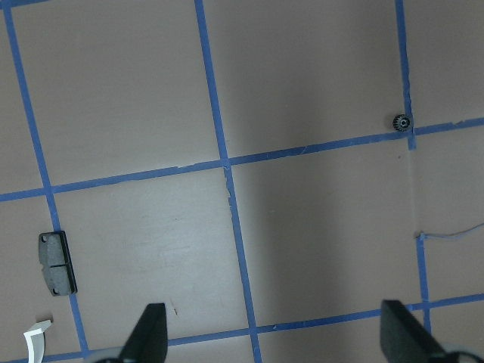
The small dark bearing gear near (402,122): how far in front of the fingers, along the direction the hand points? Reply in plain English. Moving straight along its axis, the tool tip reaches the level of the small dark bearing gear near (402,122) after 30 cm.
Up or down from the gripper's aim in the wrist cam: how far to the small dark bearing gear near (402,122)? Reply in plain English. The gripper's vertical error to the small dark bearing gear near (402,122), expressed in its own frame, is 10 cm up.
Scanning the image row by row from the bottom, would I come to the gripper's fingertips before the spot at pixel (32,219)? Yes.
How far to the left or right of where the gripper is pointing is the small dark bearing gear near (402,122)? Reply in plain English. To line the gripper up with the small dark bearing gear near (402,122), it needs to move 19 cm to the right.
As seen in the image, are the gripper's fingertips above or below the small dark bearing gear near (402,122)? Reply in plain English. The gripper's fingertips appear below the small dark bearing gear near (402,122) in the image.
